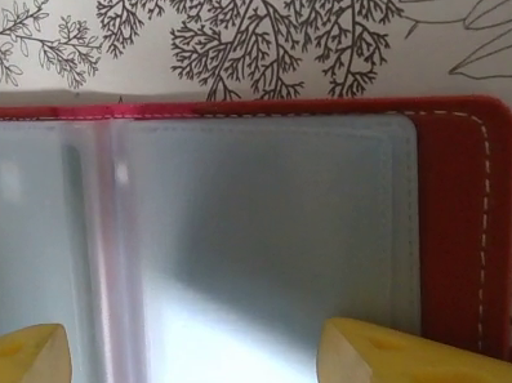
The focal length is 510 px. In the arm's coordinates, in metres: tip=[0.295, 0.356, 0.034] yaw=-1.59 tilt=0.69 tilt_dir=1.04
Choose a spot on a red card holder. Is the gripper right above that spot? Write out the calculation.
Red card holder: at (466, 134)
Spot straight below the gripper: (243, 311)
Offset right in the image ≈ 0.040 m
Offset up in the image ≈ 0.039 m
Image right, in the arm's axes = (cos(yaw), sin(yaw)) = (cos(-1.59), sin(-1.59)) = (-0.019, -1.000)
Image up, in the arm's axes = (-sin(yaw), cos(yaw)) = (1.000, -0.019)
Move = offset right × image right + offset up × image up = 0.040 × (-0.019, -1.000) + 0.039 × (1.000, -0.019) = (0.038, -0.041) m
Goal = tip + move = (0.295, 0.356) + (0.038, -0.041) = (0.333, 0.315) m
Distance to move = √(0.038² + (-0.041)²) = 0.056 m
Lined up (within 0.02 m)? 0.056 ≥ 0.02, so no
